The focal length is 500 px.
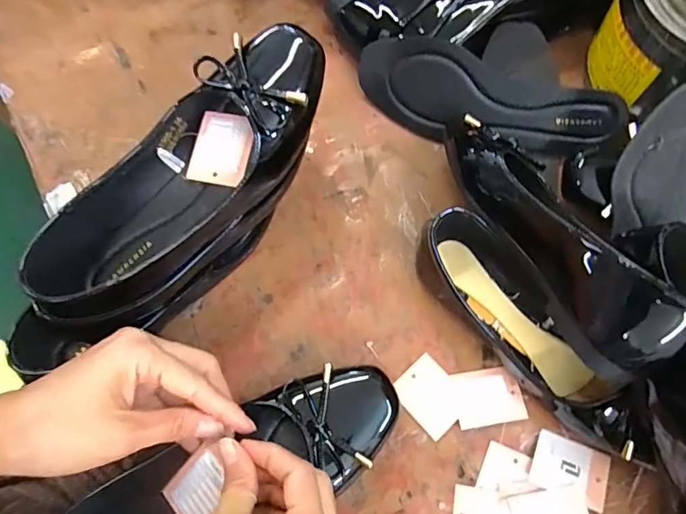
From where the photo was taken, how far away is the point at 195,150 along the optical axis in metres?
0.347

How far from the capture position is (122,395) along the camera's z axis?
0.272 meters

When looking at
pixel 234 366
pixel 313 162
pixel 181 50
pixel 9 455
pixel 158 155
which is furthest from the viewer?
pixel 181 50

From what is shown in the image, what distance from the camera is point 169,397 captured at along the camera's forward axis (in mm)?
313

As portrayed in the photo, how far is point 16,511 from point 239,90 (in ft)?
1.072

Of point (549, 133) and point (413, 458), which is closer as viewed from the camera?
point (413, 458)

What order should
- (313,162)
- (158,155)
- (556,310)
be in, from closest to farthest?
1. (556,310)
2. (158,155)
3. (313,162)

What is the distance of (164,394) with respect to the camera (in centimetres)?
31.2

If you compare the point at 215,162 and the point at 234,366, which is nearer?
the point at 215,162

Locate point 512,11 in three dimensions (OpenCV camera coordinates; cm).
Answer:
(15.9, -23.0, 45.2)

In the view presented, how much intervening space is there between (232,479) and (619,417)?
246mm

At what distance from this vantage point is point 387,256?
1.312 ft

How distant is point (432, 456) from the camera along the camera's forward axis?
1.148ft

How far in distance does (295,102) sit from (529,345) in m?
0.241

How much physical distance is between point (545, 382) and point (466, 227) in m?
0.131

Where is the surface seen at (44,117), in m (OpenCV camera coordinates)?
(-0.263, -0.124, 0.463)

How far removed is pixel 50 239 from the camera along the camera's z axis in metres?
0.320

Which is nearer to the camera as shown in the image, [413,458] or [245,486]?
[245,486]

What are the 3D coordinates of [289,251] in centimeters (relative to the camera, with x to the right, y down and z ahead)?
(-4.3, -0.4, 40.7)

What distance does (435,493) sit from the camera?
341 millimetres

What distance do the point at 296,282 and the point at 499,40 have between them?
0.285m

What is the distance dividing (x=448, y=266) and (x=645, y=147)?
163mm

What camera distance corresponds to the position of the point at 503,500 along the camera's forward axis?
332mm
